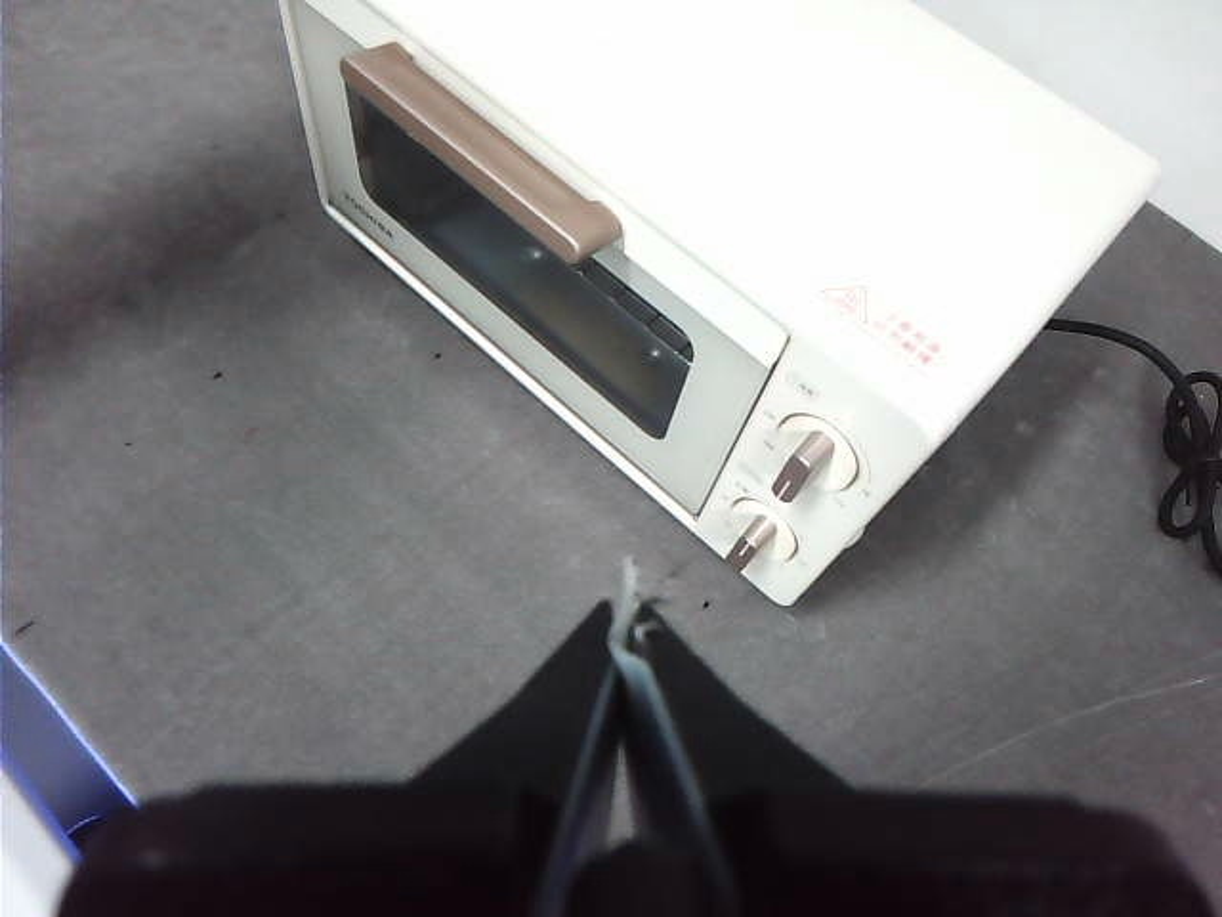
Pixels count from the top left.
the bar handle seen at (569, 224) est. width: 0.024 meters
